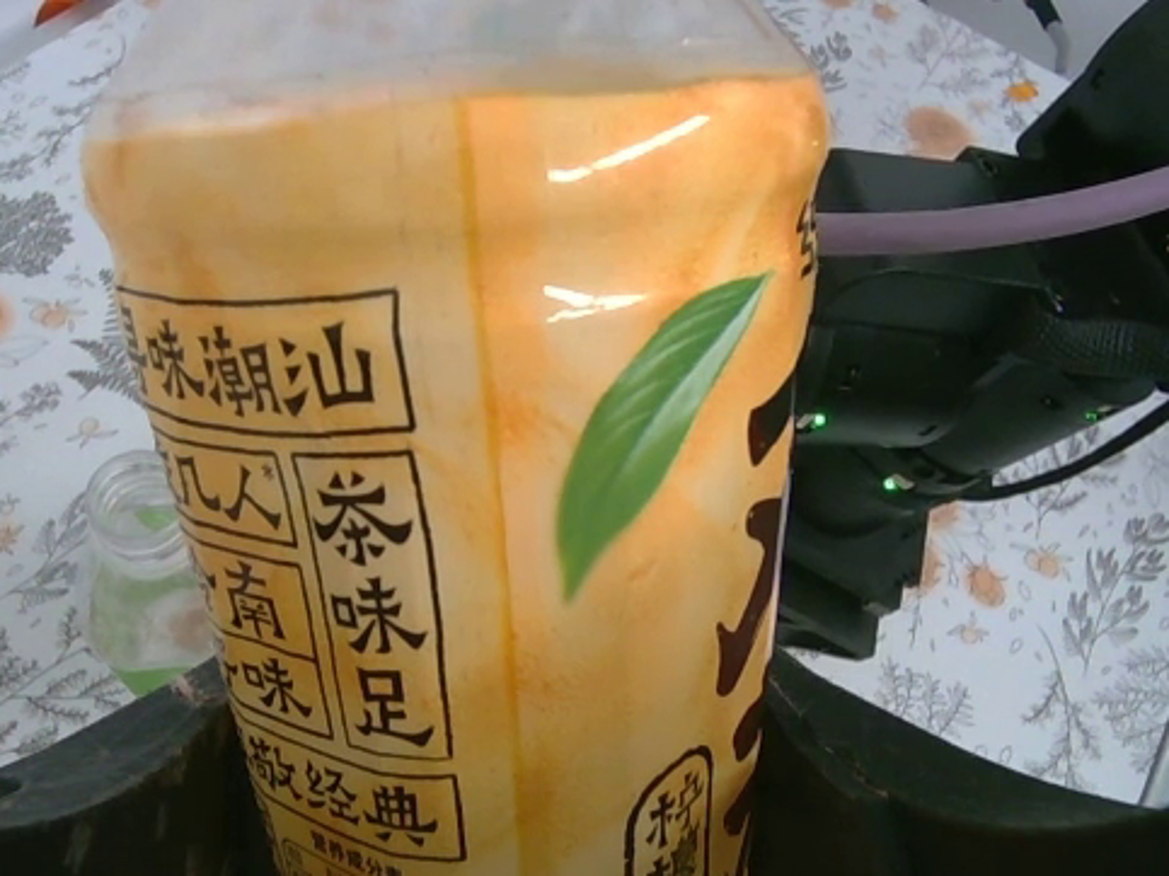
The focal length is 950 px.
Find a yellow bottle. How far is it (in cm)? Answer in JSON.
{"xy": [465, 519], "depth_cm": 7.6}
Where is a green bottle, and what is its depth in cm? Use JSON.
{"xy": [141, 581], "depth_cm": 33.8}
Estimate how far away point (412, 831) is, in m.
0.09
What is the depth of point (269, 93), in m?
0.07
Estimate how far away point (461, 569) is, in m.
0.08
